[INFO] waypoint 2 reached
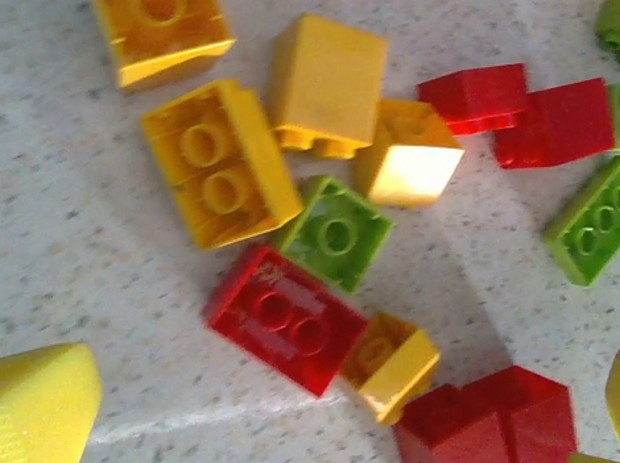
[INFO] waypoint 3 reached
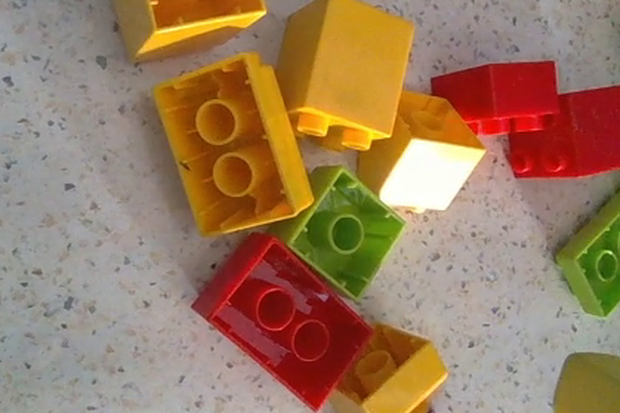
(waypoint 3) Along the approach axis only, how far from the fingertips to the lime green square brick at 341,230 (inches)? 3.6 inches
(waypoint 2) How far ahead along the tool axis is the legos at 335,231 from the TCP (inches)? 3.4 inches
